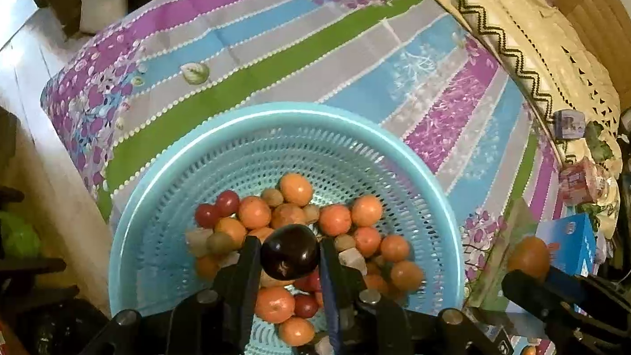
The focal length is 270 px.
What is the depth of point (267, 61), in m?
0.376
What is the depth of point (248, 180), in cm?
31.5
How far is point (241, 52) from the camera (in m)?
0.372
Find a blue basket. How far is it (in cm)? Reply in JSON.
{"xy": [151, 218], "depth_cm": 21.2}
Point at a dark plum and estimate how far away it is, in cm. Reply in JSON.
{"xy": [289, 252], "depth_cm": 10.6}
